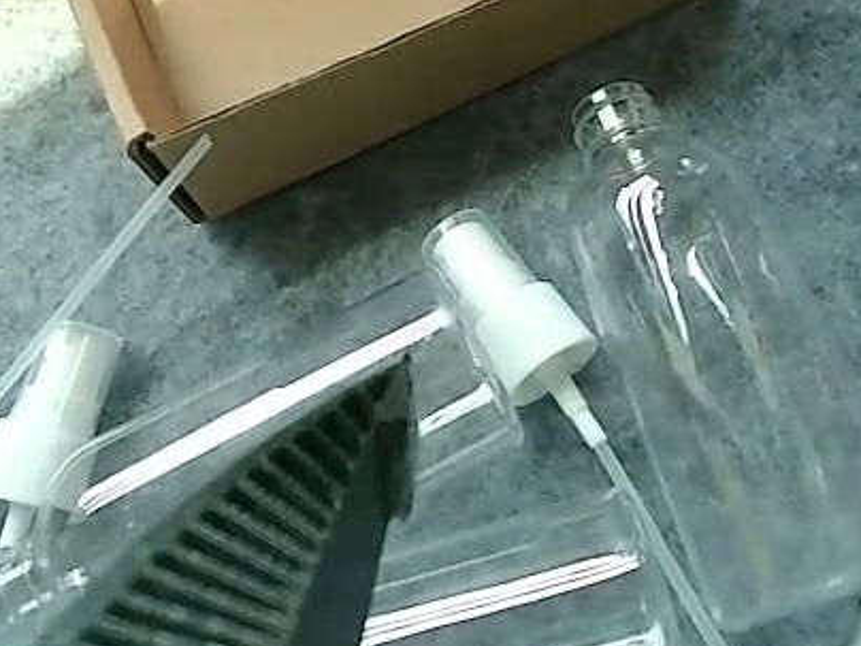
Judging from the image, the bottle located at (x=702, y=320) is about 4.8 inches long.
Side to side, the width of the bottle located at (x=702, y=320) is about 1.6 inches.
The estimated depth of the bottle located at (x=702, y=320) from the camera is 8.4 inches.
